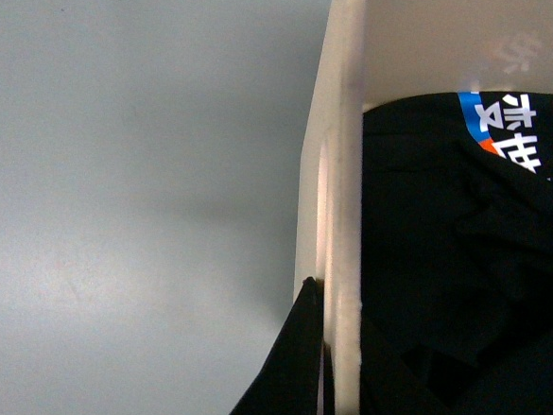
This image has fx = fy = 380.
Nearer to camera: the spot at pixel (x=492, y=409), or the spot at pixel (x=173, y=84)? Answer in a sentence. The spot at pixel (x=492, y=409) is closest.
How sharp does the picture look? Somewhat soft and slightly blurry.
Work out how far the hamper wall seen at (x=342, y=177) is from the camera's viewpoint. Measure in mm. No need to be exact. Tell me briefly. 67mm from the camera.
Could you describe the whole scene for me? A beige plastic container with a rounded rim takes up the right side, with black fabric inside it that has a white, blue and orange print. To the left is a plain grey surface. A dark, pointed gripper tip shows at the bottom, near the container's edge.
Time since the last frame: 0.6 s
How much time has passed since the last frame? 0.6 s
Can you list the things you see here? A beige plastic container edge, black fabric with a white, blue and orange print, a dark pointed gripper tip, and a plain grey surface.
